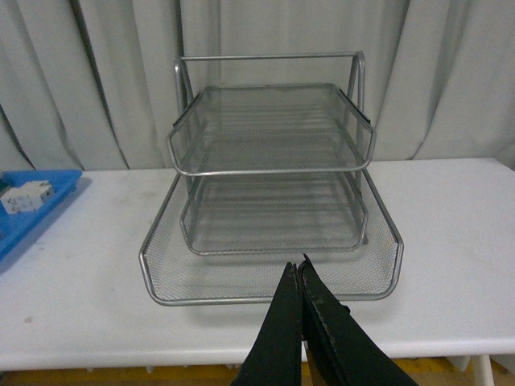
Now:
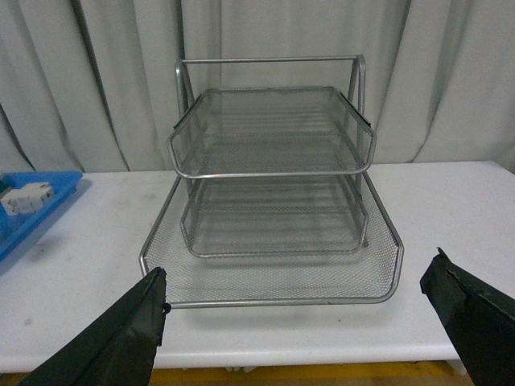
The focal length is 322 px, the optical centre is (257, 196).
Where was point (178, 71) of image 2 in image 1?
[177, 68]
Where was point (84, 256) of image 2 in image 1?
[83, 255]
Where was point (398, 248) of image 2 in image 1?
[398, 244]
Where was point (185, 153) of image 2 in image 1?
[184, 150]
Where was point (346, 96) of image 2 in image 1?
[346, 93]
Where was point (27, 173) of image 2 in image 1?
[27, 171]
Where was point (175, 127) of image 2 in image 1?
[174, 124]
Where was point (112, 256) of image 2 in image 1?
[112, 254]
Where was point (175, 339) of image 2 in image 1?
[175, 337]
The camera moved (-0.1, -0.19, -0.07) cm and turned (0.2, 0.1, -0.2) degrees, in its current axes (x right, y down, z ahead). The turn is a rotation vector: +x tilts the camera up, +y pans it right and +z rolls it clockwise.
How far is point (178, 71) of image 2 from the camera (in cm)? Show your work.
Same point in image 1: (177, 68)
Lens distortion: small
With the camera's turn undone = (177, 68) rotated by (-0.2, -0.1, 0.2) degrees = (177, 69)
Shift in y = 69 - 71 = -2 px, too small to triangulate
Estimated depth ≈ 49.2 cm
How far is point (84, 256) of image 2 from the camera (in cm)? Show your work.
Same point in image 1: (83, 255)
Lens distortion: small
With the camera's turn undone = (83, 255) rotated by (-0.2, -0.1, 0.2) degrees = (82, 256)
Shift in x = 82 - 84 = -2 px, too small to triangulate
Estimated depth ≈ 51.7 cm
